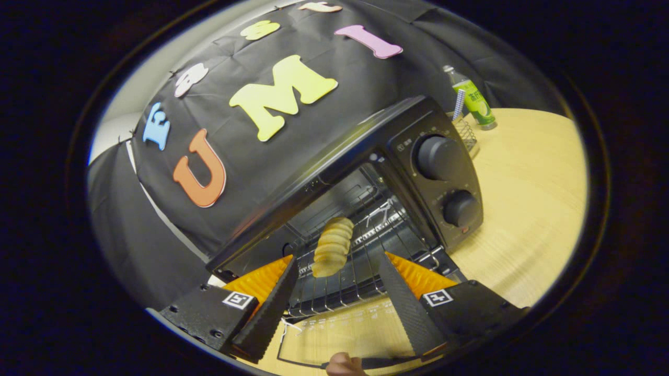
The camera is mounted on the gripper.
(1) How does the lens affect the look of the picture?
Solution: Fisheye distortion with dark, rounded edges.
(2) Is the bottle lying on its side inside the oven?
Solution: No, the bottle is standing on the table behind the oven.
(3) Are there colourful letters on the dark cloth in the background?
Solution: Yes, several colourful letters.
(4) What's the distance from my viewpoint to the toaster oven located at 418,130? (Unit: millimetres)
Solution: 100
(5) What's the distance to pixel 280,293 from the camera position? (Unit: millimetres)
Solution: 91
